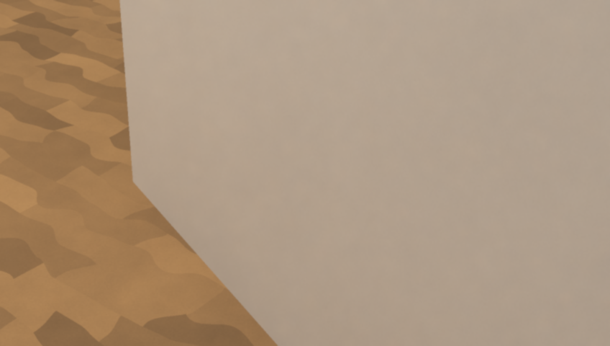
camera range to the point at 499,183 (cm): 22.1
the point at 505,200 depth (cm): 22.1
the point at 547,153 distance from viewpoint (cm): 20.4
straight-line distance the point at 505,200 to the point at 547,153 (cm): 2.1
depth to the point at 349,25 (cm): 26.0
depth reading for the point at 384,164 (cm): 26.3
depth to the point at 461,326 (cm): 25.0
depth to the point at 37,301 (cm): 38.0
